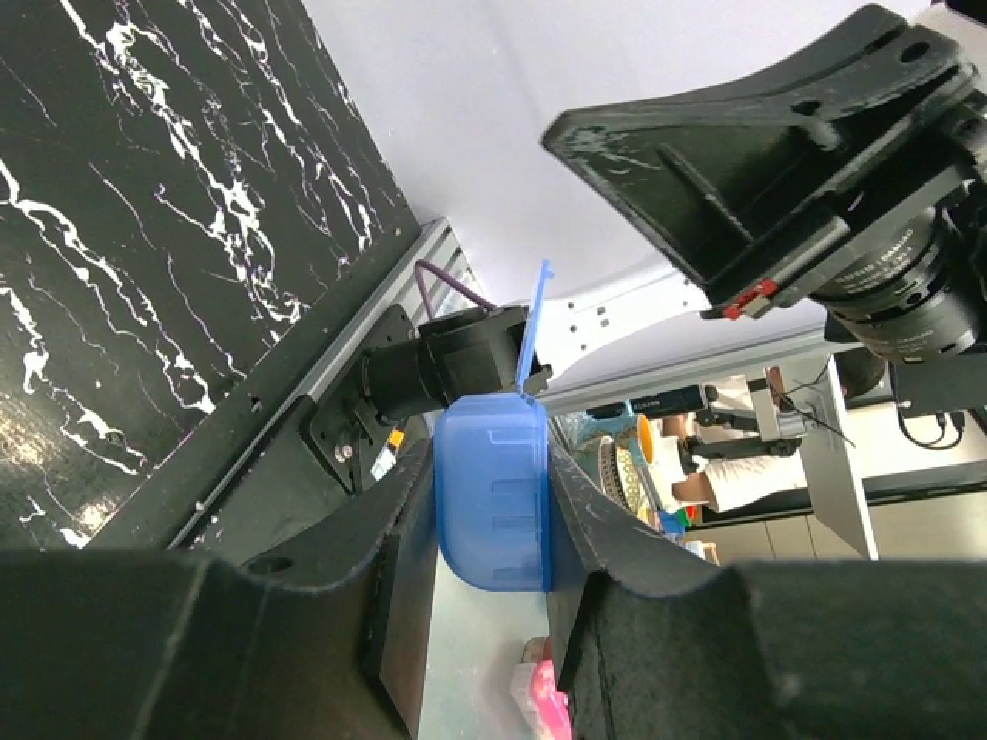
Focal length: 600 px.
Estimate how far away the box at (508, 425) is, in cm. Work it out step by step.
True size ≈ 2.3 cm
Opposite edges: (437, 425), (548, 426)
Size in pixels = √((548 − 437)² + (426 − 425)²) = 111 px
Depth = focal length × true size / size in pixels = 600 × 2.3 / 111 = 12.4 cm
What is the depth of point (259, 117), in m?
0.475
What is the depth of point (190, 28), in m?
0.427
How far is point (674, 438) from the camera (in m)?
1.443
